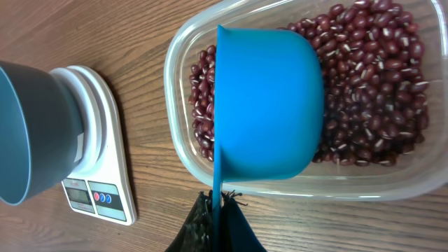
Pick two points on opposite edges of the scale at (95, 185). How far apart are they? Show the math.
Actual span ≈ 21.7 cm
Edges: (75, 66), (102, 218)
Apparent span = √((102 - 75)² + (218 - 66)²) = 154 px
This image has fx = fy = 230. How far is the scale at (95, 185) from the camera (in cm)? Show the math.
Distance from the camera = focal length × actual span / apparent span = 230 × 21.7 / 154 = 32.4 cm
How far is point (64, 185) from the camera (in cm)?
36.6
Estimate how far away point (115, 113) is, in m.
0.289
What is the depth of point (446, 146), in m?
0.096
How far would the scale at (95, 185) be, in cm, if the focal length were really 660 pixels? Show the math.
Distance from the camera = focal length × actual span / apparent span = 660 × 21.7 / 154 = 93.0 cm
